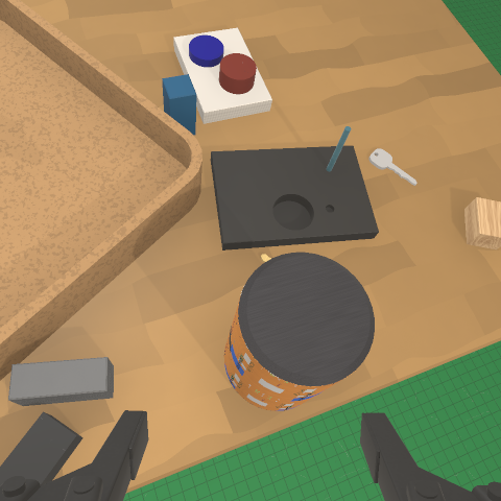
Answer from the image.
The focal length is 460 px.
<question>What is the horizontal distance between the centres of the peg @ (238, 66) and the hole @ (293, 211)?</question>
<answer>14.7 cm.</answer>
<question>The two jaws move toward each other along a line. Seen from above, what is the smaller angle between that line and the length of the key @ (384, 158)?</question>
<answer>41 deg.</answer>
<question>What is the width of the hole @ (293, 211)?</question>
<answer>3.5 cm.</answer>
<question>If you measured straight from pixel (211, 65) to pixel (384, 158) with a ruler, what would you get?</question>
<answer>18.6 cm.</answer>
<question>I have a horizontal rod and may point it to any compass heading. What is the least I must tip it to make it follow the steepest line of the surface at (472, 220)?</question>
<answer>90 deg.</answer>
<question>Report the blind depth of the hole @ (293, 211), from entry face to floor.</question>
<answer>1.1 cm.</answer>
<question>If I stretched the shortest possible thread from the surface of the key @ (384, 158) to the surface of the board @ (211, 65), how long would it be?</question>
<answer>10.5 cm.</answer>
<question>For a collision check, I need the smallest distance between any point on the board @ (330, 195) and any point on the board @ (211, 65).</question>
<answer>4.2 cm.</answer>
